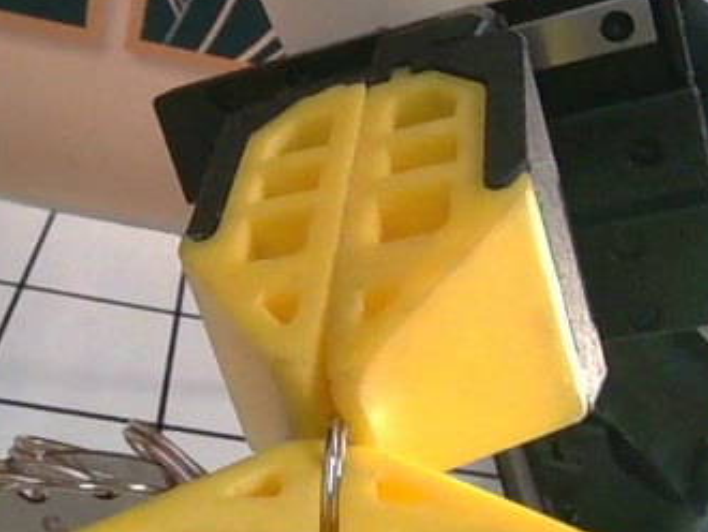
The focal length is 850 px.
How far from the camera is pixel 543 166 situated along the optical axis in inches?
4.62

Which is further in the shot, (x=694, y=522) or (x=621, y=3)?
(x=694, y=522)

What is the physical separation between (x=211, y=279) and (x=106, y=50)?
1.878 ft

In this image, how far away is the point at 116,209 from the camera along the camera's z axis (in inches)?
27.81

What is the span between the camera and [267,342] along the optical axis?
101 mm

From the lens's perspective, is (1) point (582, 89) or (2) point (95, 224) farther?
(2) point (95, 224)

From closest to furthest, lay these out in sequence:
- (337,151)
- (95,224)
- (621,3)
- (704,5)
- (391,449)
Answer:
1. (391,449)
2. (337,151)
3. (621,3)
4. (704,5)
5. (95,224)

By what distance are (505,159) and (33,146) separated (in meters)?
0.632

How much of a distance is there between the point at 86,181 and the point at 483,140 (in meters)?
0.626

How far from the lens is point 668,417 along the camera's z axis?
399 millimetres

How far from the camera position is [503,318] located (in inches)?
4.07

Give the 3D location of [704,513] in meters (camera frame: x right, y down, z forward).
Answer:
(0.164, 0.115, 0.416)

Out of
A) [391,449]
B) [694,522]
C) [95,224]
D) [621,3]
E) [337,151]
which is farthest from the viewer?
[95,224]

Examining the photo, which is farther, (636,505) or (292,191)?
(636,505)

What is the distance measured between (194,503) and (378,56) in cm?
8.8

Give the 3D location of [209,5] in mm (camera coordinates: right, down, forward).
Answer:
(-109, -197, 621)

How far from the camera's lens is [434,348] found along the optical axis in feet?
0.324

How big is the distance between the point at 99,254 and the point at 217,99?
1.456 feet

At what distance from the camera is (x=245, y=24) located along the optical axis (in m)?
0.632

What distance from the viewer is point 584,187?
161 millimetres

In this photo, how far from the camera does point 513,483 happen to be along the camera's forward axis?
1.581 ft

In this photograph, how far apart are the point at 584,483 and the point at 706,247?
318 mm

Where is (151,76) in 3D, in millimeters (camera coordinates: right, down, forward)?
(-159, -149, 647)
